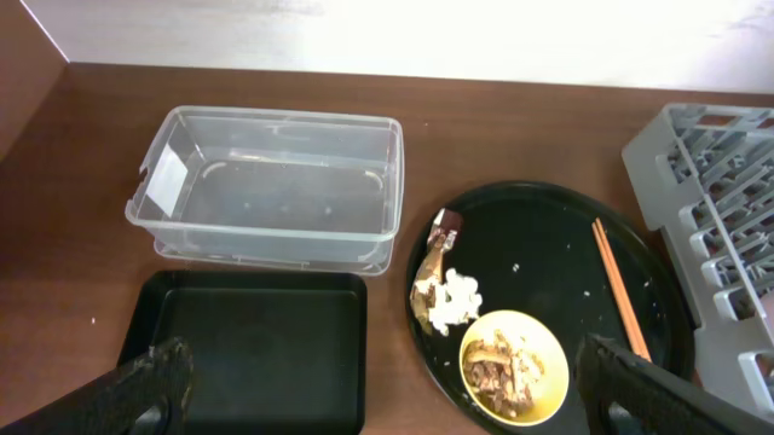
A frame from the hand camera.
Check whether the yellow bowl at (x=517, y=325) sits less than 0.2m away from the jaw tips.
Options: No | Yes
No
